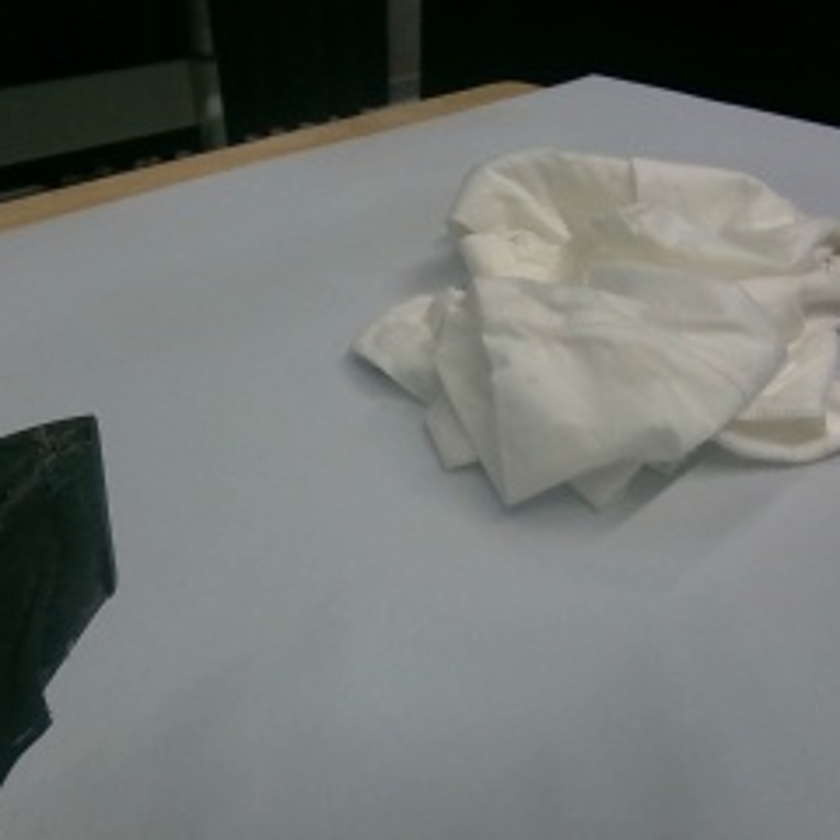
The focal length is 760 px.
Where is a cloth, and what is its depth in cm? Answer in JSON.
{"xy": [624, 334], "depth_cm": 22.8}
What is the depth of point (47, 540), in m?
0.074
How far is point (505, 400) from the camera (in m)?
0.229
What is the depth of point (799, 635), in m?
0.200
